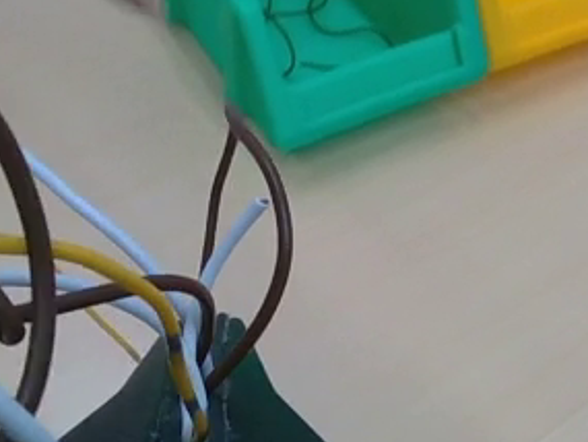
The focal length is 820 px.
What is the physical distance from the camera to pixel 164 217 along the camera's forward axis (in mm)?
388

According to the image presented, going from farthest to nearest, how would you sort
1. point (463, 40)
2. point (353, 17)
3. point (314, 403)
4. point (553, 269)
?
point (353, 17)
point (463, 40)
point (553, 269)
point (314, 403)

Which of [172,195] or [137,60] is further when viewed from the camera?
[137,60]

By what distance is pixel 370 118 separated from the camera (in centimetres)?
40.2

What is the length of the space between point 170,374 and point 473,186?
0.316 m

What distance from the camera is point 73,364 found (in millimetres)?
335

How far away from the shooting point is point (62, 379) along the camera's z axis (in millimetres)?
331

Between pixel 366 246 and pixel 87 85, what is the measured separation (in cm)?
18.4

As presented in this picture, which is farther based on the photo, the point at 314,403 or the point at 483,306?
the point at 483,306

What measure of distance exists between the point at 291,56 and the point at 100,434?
0.391m

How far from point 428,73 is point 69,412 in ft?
0.763

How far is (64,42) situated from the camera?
1.553ft

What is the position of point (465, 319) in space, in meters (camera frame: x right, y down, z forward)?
(0.073, 0.042, 0.357)

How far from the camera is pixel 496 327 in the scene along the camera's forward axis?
1.166 feet

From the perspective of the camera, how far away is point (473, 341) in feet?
1.149

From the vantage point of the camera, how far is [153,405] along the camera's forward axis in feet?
0.324

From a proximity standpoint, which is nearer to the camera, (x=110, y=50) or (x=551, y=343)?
(x=551, y=343)

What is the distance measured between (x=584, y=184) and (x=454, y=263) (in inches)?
3.36

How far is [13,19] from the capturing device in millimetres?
486

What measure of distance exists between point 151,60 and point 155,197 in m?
0.105

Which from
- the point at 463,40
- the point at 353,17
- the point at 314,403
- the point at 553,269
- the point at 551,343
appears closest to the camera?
the point at 314,403

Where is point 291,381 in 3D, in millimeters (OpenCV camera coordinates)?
(-1, 66, 335)

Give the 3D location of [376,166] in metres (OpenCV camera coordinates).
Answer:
(0.041, -0.027, 0.415)
